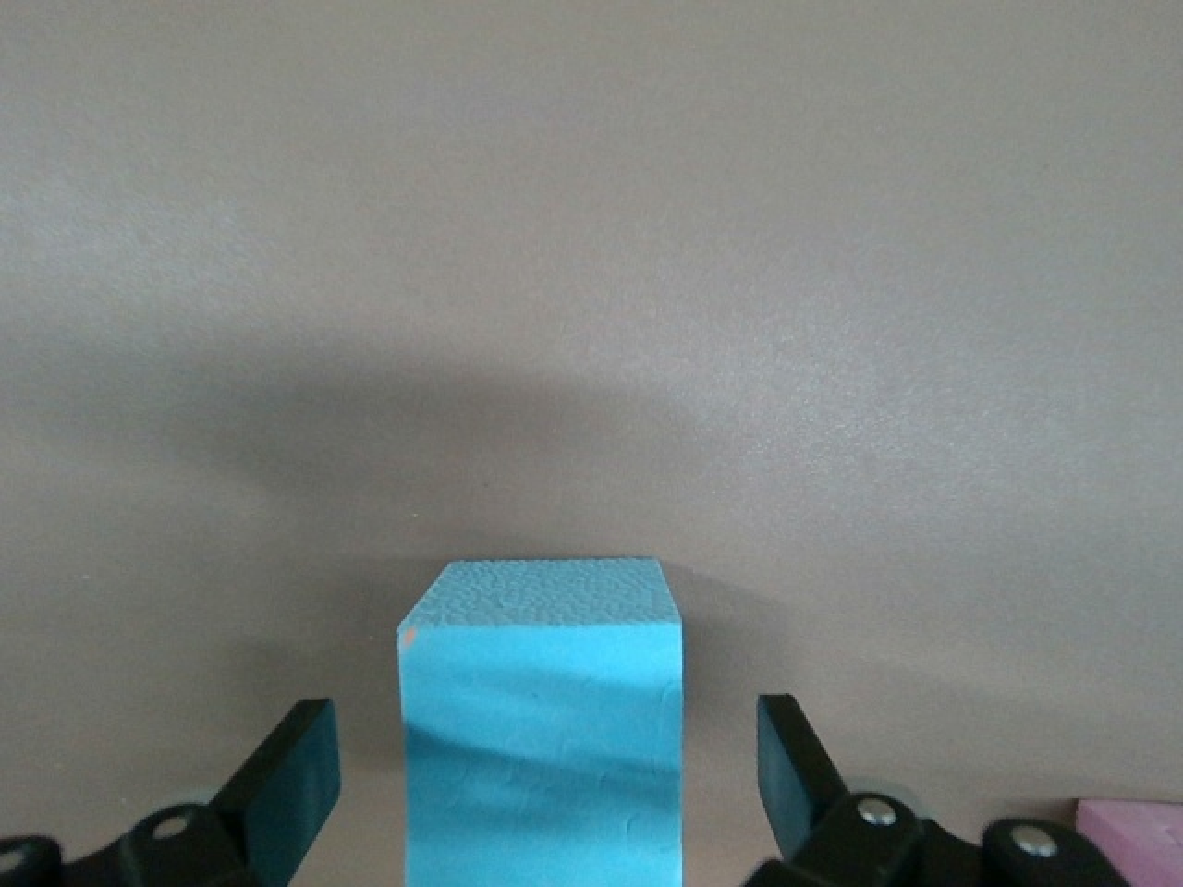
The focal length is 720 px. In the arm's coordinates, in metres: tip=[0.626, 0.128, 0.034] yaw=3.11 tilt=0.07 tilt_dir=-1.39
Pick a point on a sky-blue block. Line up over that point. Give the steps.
Sky-blue block: pixel (540, 666)
Going straight down, the gripper lands at: (548, 706)
Gap right in the image ≈ -0.001 m
Gap up in the image ≈ 0.017 m
Image right, in the arm's axes = (cos(yaw), sin(yaw)) = (cos(3.11), sin(3.11)) = (-1.000, 0.032)
Image up, in the arm's axes = (-sin(yaw), cos(yaw)) = (-0.032, -1.000)
Move = gap right · image right + gap up · image up = -0.001 · (-1.000, 0.032) + 0.017 · (-0.032, -1.000) = (0.000, -0.017) m
New position = tip + move = (0.626, 0.128) + (0.000, -0.017) = (0.626, 0.111) m
Length of the move = √(0.000² + (-0.017)²) = 0.017 m
Lined up before moving (within 0.02 m)? 0.017 < 0.02, so yes
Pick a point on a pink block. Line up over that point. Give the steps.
Pink block: pixel (1135, 832)
Going straight down, the gripper lands at: (548, 706)
Gap right in the image ≈ 0.157 m
Gap up in the image ≈ -0.048 m
Image right, in the arm's axes = (cos(yaw), sin(yaw)) = (cos(3.11), sin(3.11)) = (-1.000, 0.032)
Image up, in the arm's axes = (-sin(yaw), cos(yaw)) = (-0.032, -1.000)
Move = gap right · image right + gap up · image up = 0.157 · (-1.000, 0.032) + (-0.048) · (-0.032, -1.000) = (-0.155, 0.053) m
New position = tip + move = (0.626, 0.128) + (-0.155, 0.053) = (0.471, 0.181) m
Length of the move = √((-0.155)² + 0.053²) = 0.164 m
Lined up before moving (within 0.02 m)? 0.164 ≥ 0.02, so no
